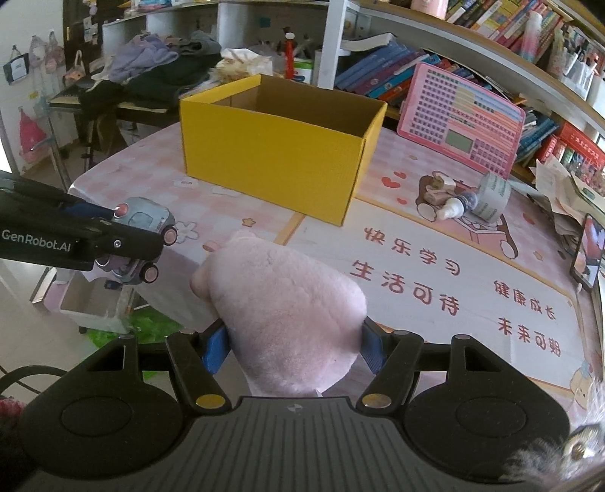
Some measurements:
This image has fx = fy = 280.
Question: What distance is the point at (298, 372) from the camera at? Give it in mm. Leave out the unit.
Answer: 105

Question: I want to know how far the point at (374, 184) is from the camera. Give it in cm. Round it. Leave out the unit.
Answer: 44

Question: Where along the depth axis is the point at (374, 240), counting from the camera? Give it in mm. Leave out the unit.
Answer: 338

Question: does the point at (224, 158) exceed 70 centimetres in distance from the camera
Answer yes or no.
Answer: no

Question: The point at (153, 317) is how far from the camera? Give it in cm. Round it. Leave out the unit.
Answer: 98

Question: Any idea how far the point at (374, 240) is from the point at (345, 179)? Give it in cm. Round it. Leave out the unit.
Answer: 9

